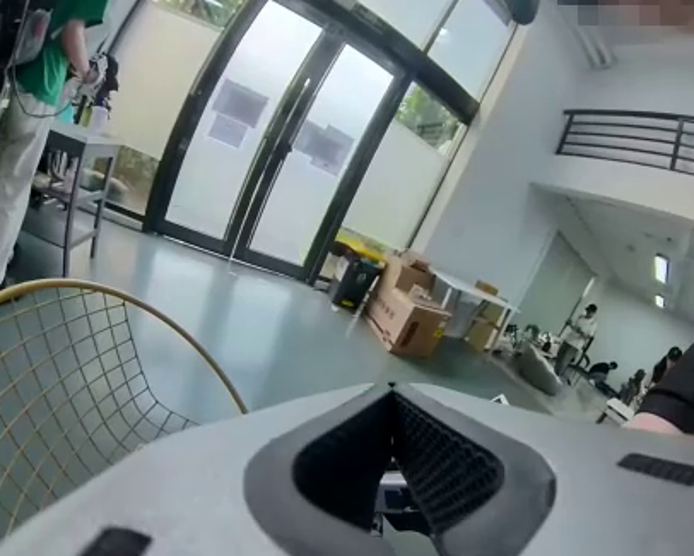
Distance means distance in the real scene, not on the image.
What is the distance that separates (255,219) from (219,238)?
37.3 cm

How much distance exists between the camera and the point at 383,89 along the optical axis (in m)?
2.076

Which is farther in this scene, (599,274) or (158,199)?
(599,274)

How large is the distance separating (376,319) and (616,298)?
6309 millimetres

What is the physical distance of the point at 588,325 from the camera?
4514mm

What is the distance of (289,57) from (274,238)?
162.5 centimetres

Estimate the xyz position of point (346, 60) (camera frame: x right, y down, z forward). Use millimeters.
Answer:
(-72, -1935, 1887)

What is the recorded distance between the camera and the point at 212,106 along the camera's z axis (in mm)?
1803

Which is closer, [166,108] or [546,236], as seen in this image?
[166,108]

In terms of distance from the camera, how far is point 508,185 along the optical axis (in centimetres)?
260.8

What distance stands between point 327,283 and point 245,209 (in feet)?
3.478

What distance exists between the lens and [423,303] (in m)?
2.101

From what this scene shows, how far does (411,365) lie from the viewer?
2002mm

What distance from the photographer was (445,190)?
2.569 metres

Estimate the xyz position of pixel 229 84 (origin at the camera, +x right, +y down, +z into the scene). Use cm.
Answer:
(-102.0, -155.6, 176.0)

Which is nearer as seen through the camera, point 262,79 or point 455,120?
point 262,79

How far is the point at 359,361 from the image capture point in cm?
177.1
